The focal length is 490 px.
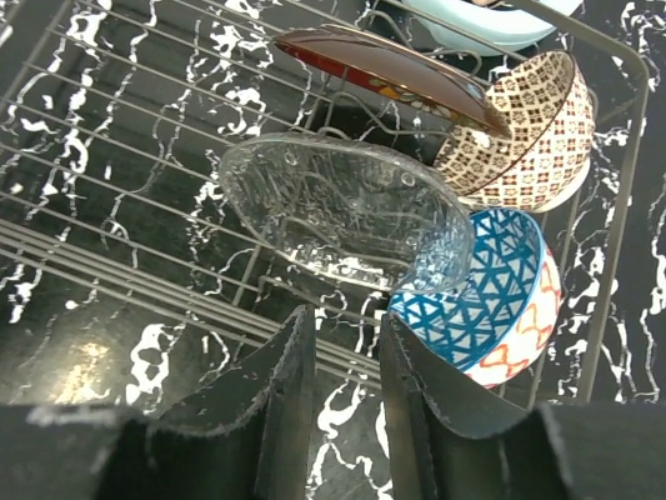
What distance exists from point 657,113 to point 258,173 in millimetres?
386

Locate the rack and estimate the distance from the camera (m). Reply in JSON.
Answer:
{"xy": [108, 141], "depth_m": 0.356}

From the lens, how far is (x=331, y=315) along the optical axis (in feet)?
1.138

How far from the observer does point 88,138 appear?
354mm

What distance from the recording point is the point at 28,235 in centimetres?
33.2

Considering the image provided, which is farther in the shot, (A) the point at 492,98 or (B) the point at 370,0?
(B) the point at 370,0

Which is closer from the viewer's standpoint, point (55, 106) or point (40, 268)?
point (40, 268)

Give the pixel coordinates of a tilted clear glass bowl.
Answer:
(345, 216)

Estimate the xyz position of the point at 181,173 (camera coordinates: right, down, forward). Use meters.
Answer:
(-0.109, -0.055, 0.358)

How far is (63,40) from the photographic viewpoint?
0.371 metres

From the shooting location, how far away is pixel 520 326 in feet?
0.756

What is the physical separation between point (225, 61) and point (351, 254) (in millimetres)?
186

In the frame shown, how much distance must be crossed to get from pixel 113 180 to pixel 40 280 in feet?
0.269

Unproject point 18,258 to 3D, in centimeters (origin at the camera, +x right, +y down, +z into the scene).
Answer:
(-20.8, 0.5, 32.7)

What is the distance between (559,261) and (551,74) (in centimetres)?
15.1

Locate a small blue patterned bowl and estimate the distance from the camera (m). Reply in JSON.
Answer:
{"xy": [482, 298], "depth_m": 0.320}

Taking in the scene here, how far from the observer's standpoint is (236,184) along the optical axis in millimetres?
277

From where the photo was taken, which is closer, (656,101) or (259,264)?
(259,264)

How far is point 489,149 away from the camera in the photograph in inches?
12.69

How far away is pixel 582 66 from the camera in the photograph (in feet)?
1.431

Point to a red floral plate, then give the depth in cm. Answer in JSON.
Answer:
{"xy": [389, 69], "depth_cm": 24.5}
